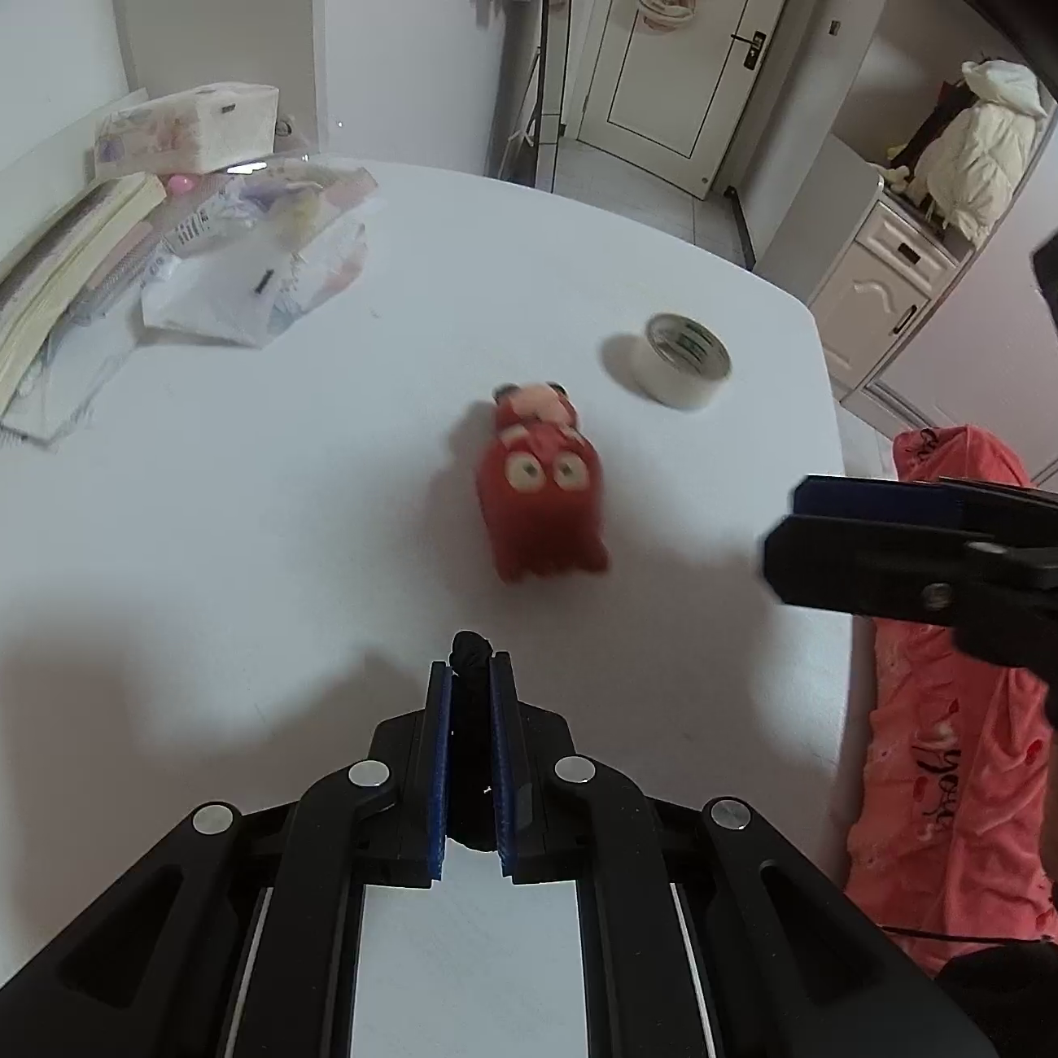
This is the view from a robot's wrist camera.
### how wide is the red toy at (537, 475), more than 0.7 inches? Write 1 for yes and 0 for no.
1

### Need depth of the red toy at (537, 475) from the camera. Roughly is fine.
Approximately 15 centimeters.

